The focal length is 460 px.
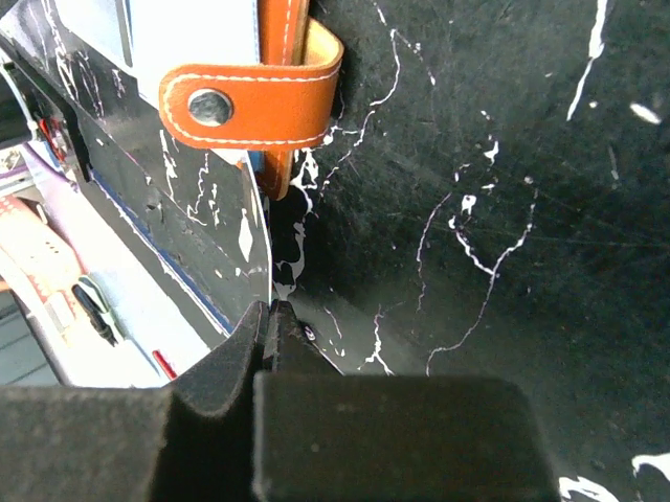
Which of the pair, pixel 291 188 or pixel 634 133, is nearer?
pixel 634 133

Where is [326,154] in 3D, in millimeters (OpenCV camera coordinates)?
(-3, -27, 130)

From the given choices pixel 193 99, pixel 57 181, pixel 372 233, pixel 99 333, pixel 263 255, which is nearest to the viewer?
pixel 193 99

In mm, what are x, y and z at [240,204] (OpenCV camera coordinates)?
(-39, -19, 184)

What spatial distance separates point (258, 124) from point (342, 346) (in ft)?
0.320

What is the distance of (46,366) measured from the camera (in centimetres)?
217.7

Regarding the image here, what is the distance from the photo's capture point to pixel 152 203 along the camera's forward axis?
0.896 ft

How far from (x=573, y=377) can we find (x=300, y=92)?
0.087m

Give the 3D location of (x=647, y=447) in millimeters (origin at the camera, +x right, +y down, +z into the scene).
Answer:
(64, 40, 98)

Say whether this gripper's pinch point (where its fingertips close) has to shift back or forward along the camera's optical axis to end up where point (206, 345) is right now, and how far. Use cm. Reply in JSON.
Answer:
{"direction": "forward", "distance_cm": 18.3}

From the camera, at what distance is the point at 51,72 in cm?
30.8

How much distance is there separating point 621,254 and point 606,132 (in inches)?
0.87

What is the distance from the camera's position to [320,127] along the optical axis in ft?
0.368

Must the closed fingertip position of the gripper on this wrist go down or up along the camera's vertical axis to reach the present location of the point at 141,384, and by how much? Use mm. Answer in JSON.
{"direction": "down", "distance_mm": 189}

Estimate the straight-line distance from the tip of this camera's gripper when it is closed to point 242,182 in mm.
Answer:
55

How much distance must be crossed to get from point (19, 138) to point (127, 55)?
287 millimetres

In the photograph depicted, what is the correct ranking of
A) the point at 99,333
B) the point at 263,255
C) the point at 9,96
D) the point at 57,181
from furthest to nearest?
the point at 99,333
the point at 57,181
the point at 9,96
the point at 263,255

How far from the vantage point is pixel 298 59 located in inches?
4.48

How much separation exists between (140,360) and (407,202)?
66.1cm

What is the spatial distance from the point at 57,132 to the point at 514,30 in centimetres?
38.4

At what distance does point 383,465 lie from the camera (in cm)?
3.0

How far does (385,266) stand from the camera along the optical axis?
133mm

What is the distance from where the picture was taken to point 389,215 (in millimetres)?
123

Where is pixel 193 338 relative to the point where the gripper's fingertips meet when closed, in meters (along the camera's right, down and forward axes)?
(-0.091, 0.050, 0.202)

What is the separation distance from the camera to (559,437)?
0.115 metres

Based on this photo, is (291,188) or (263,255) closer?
(291,188)

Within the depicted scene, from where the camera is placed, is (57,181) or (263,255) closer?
(263,255)
